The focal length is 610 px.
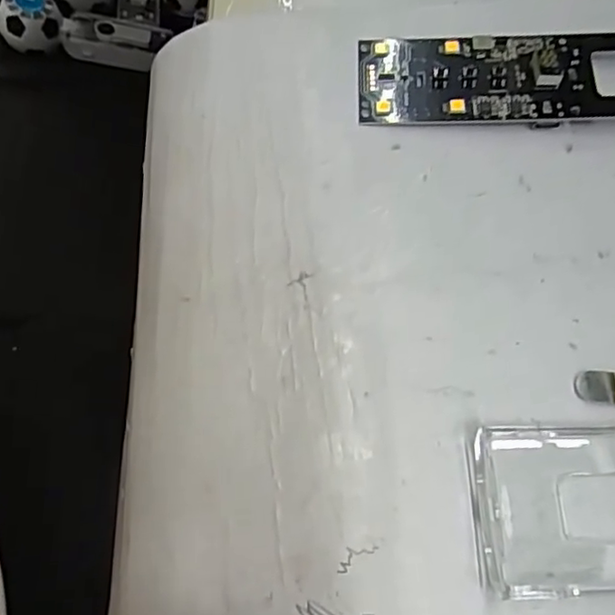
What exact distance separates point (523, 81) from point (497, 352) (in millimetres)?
103

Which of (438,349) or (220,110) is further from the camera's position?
(220,110)

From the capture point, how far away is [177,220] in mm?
206

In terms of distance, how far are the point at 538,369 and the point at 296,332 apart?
73 mm

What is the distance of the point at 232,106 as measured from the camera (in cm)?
22.5

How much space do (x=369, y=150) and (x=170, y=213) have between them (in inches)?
2.80

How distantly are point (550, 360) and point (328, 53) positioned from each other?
0.452 ft

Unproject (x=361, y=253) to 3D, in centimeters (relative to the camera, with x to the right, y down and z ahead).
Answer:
(1.7, -1.7, 19.5)

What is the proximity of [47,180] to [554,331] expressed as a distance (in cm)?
57.3

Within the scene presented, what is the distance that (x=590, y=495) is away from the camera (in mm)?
166

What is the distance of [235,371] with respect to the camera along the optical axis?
179mm

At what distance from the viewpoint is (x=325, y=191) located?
0.670 ft

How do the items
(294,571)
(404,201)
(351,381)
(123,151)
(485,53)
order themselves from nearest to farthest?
1. (294,571)
2. (351,381)
3. (404,201)
4. (485,53)
5. (123,151)

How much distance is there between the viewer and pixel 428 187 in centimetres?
20.9

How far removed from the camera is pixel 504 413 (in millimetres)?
174

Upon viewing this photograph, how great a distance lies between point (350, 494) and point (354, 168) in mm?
108

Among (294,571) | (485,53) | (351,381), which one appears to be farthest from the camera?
(485,53)

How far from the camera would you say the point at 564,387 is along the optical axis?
0.587 feet

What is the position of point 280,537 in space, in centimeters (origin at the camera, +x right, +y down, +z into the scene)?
(-0.7, 6.1, 15.8)

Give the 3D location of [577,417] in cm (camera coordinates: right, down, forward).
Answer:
(7.7, 3.1, 17.4)

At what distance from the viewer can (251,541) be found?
0.518 ft

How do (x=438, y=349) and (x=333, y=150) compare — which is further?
(x=333, y=150)

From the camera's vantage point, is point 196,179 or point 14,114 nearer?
point 196,179
